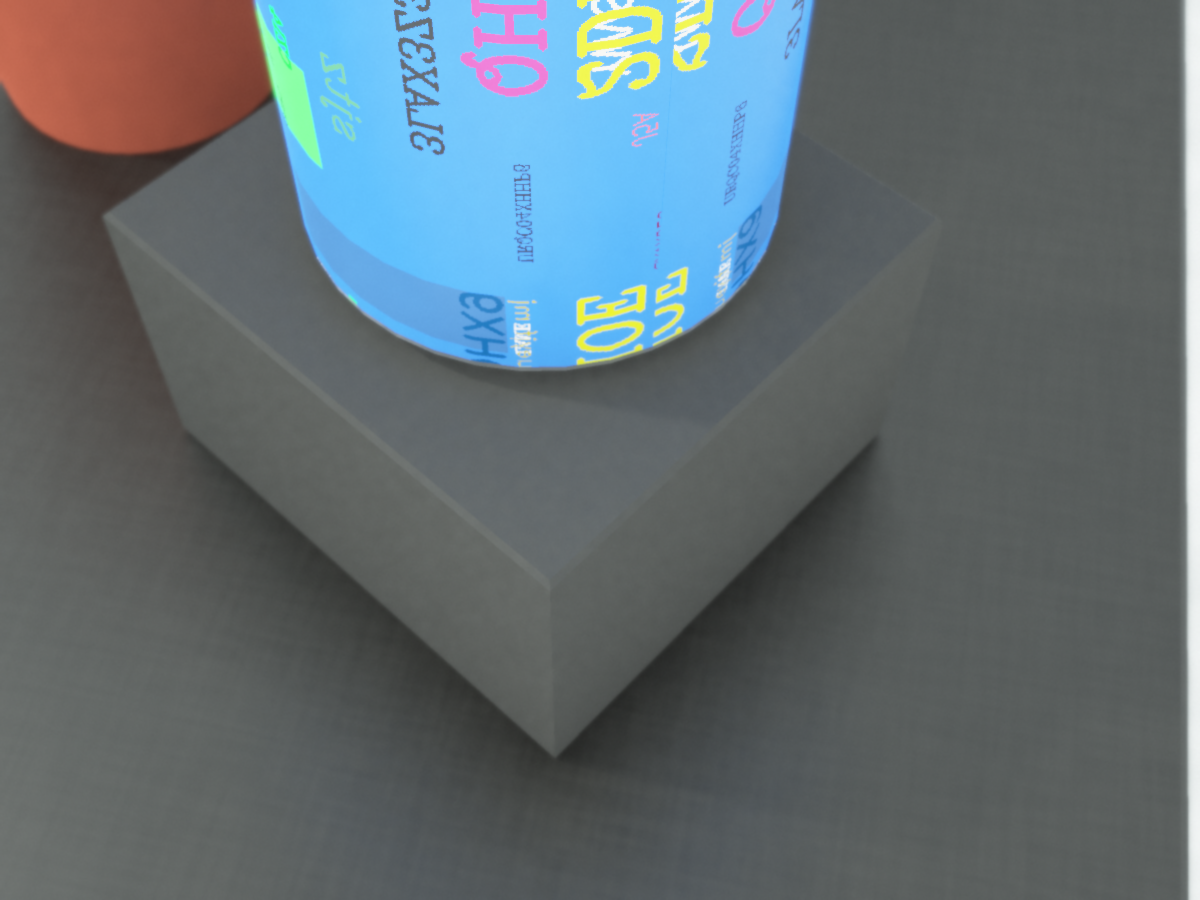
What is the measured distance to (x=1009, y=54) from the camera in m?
0.311

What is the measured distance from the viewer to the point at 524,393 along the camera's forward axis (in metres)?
0.196

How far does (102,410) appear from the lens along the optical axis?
25.9cm

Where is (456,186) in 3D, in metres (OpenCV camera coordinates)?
(-0.016, -0.029, 0.166)

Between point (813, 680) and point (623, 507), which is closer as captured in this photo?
point (623, 507)

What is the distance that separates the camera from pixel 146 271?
0.704 feet

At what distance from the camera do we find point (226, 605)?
0.785ft

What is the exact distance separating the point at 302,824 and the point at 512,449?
69 millimetres

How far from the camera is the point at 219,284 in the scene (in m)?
0.205

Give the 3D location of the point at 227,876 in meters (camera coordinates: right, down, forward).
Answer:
(-0.053, 0.061, 0.216)

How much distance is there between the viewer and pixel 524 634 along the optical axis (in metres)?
0.198

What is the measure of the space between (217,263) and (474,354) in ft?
0.138

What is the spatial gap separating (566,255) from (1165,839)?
0.126 m

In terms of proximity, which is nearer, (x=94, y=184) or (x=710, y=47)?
(x=710, y=47)

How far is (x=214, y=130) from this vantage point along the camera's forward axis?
29.4 cm

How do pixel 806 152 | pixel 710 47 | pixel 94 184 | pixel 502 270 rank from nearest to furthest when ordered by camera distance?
pixel 710 47
pixel 502 270
pixel 806 152
pixel 94 184

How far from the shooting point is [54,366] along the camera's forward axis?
264mm

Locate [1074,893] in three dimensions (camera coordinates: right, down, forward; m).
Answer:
(0.068, 0.063, 0.216)

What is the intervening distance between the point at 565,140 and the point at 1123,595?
0.133m

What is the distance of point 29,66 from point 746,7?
0.555ft

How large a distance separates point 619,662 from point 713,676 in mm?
20

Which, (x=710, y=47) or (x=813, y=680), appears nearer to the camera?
(x=710, y=47)

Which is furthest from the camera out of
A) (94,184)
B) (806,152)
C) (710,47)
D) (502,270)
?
(94,184)
